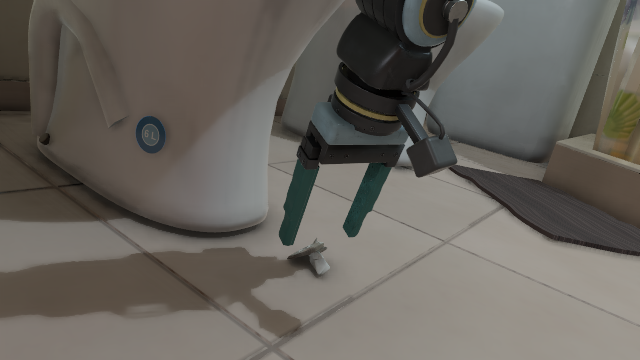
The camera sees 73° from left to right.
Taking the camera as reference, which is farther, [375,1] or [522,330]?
[522,330]

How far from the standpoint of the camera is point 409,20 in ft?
0.929

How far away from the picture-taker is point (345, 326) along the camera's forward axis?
0.380 metres

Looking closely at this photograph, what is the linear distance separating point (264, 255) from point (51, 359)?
0.227 m

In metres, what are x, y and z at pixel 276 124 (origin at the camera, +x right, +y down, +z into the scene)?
(-0.126, -0.161, 1.250)

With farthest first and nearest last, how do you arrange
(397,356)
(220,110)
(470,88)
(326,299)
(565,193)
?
(470,88) > (565,193) > (220,110) > (326,299) > (397,356)

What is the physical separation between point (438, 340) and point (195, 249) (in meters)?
0.257

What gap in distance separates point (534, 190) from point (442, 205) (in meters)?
0.421

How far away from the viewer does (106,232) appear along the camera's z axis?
0.449 metres

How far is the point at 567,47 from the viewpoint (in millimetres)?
1469

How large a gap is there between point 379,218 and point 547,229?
12.88 inches

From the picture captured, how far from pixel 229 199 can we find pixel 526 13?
4.793ft

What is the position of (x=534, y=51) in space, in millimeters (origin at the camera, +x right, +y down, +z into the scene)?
(755, -452, 1520)

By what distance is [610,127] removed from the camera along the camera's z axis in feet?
3.661

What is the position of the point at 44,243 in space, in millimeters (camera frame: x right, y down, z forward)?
(-259, 60, 405)

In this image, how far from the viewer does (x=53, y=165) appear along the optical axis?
1.950 feet

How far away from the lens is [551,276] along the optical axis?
588 mm

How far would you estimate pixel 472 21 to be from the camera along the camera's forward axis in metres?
0.874

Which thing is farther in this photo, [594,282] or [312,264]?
[594,282]

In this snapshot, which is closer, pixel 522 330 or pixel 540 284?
pixel 522 330

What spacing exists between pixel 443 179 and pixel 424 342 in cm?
68.5

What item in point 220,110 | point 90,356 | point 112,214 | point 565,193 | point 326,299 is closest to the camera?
point 90,356

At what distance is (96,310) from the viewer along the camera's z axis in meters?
0.332
